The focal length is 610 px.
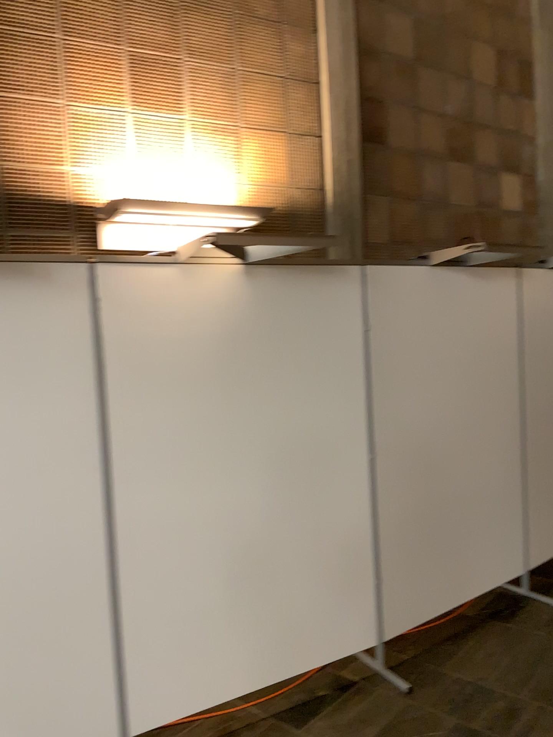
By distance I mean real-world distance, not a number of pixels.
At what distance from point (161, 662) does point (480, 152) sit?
335 centimetres

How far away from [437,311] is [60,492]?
2030mm

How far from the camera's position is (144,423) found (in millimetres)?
2340

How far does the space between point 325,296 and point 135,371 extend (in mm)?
932

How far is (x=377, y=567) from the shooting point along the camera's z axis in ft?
9.63

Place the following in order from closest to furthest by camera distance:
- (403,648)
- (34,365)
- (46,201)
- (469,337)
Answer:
(34,365), (46,201), (403,648), (469,337)

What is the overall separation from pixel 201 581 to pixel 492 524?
6.11ft

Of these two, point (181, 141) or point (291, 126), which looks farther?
point (291, 126)

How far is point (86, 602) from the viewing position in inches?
88.3

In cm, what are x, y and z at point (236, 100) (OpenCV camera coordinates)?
(-18, -118, 279)

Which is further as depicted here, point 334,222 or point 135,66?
point 334,222

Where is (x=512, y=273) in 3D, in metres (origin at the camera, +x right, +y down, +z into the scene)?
(1.40, -0.51, 3.60)

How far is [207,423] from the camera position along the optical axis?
2.48m

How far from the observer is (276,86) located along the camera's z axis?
2.89 metres

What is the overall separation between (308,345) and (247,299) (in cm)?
36

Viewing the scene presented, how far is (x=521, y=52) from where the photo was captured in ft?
13.4

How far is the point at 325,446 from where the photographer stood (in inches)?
109

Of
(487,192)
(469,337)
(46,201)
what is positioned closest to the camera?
(46,201)

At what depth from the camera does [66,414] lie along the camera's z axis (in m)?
2.19

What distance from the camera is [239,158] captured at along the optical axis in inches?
110

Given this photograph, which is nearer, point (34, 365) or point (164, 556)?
point (34, 365)

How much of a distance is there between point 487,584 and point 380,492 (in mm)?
1124

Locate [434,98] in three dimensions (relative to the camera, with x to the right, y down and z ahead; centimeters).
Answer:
(92, -152, 354)
